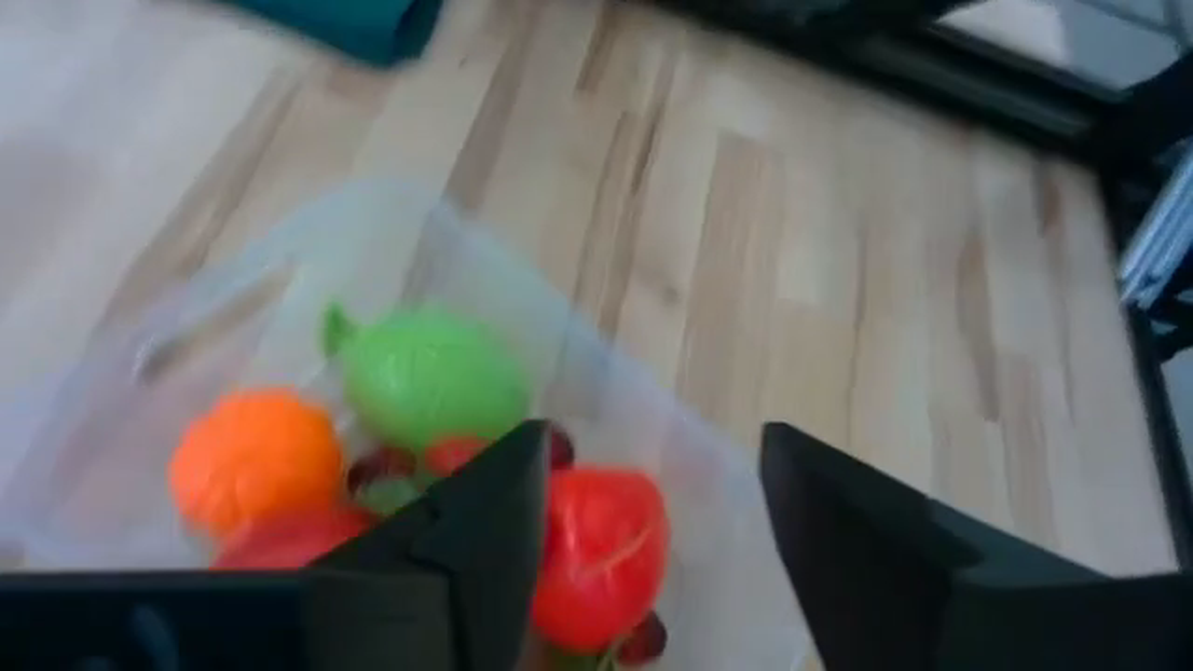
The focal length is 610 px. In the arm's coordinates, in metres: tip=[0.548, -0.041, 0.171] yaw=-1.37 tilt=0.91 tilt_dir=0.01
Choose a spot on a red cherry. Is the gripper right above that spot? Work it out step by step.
Red cherry: pixel (386, 463)
Going straight down, the gripper lands at: (562, 551)
Error right in the picture ≈ -0.060 m
Error up in the picture ≈ 0.031 m
Picture right, in the arm's axes = (cos(yaw), sin(yaw)) = (cos(-1.37), sin(-1.37)) = (0.199, -0.980)
Picture up, in the arm's axes = (-sin(yaw), cos(yaw)) = (0.980, 0.199)
Move = error right * picture right + error up * picture up = -0.060 * (0.199, -0.980) + 0.031 * (0.980, 0.199) = (0.018, 0.065) m
New position = tip + move = (0.548, -0.041) + (0.018, 0.065) = (0.566, 0.024) m
Length of the move = sqrt(0.018^2 + 0.065^2) = 0.067 m
Lined up (within 0.02 m)? 0.067 >= 0.02, so no
